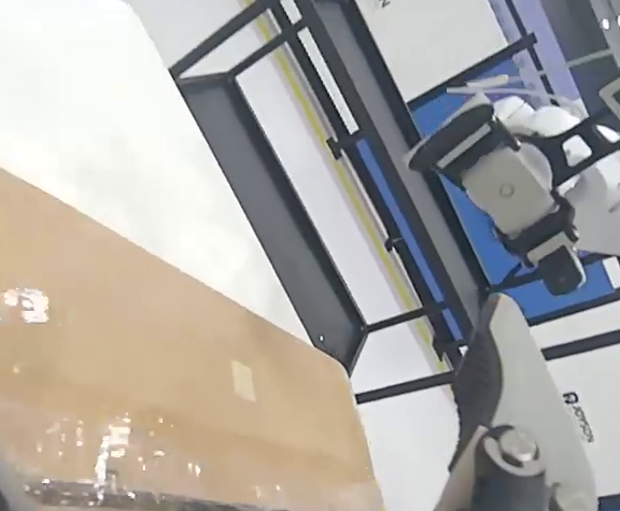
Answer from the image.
Query: Let me know the depth of the taped box located at column 178, row 371. Use a full sentence.
Result: The taped box located at column 178, row 371 has a depth from the camera of 24 centimeters.
Query: Which is at less depth: the spot at pixel column 23, row 340 or the spot at pixel column 237, row 91? Use a full sentence.
Result: The nearer to the camera, of the spot at pixel column 23, row 340 and the spot at pixel column 237, row 91, is the spot at pixel column 23, row 340.
Query: Hey, which is nearer the camera, the spot at pixel column 313, row 116 or the spot at pixel column 115, row 457? Use a full sentence.
Result: Depth-wise, of the spot at pixel column 313, row 116 and the spot at pixel column 115, row 457, the nearer is the spot at pixel column 115, row 457.
